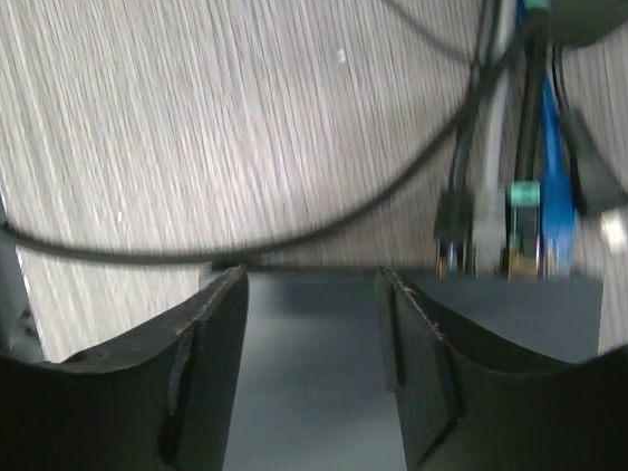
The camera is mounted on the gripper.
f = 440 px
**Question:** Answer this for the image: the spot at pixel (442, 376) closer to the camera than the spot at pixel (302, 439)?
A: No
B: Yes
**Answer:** B

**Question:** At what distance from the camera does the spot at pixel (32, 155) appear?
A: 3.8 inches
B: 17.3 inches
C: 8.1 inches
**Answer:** C

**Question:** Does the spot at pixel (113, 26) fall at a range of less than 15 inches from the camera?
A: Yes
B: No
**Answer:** A

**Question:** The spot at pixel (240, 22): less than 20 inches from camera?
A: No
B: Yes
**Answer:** B

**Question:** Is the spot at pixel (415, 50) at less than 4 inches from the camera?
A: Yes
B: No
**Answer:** B

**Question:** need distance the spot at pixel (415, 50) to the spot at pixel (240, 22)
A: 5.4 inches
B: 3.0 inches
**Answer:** B

